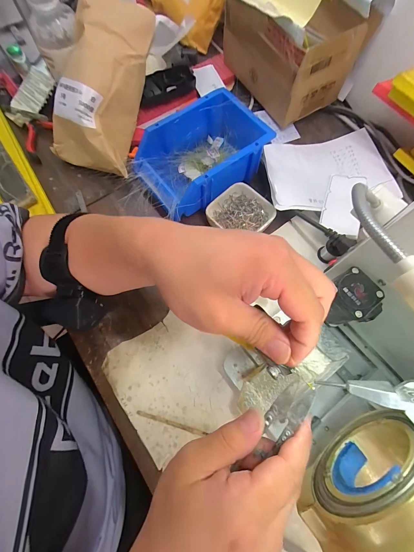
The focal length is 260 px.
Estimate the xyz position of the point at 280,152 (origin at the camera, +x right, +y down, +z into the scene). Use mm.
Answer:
(129, -217, 451)

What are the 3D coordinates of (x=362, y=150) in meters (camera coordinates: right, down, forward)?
(0.255, -0.205, 0.421)

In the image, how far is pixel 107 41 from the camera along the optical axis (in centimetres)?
33.6

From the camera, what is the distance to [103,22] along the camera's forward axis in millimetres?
325

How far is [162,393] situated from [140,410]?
3.2 cm

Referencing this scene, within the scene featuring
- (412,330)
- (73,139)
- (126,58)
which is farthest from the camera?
(73,139)

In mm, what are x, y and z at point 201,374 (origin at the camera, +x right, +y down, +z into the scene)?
(-8, 127, 330)

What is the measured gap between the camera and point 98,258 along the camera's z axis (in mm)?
236

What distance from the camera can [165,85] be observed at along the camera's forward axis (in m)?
0.450

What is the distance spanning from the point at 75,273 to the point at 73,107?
26.2cm

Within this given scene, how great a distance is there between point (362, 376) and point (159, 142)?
1.356 feet

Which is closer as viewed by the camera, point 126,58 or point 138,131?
point 126,58

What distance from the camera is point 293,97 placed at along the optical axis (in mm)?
399

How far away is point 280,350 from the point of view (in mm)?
175

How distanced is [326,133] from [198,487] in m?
0.529

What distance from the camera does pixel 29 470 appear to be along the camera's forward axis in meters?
0.238

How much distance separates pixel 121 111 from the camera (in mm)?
388

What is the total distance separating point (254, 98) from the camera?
0.480m

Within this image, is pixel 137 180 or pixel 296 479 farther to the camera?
pixel 137 180

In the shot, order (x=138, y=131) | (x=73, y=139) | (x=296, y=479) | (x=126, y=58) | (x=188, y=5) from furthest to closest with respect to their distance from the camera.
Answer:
(x=188, y=5) > (x=138, y=131) > (x=73, y=139) > (x=126, y=58) > (x=296, y=479)

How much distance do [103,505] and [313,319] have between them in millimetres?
347

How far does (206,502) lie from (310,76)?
19.88 inches

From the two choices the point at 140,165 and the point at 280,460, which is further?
the point at 140,165
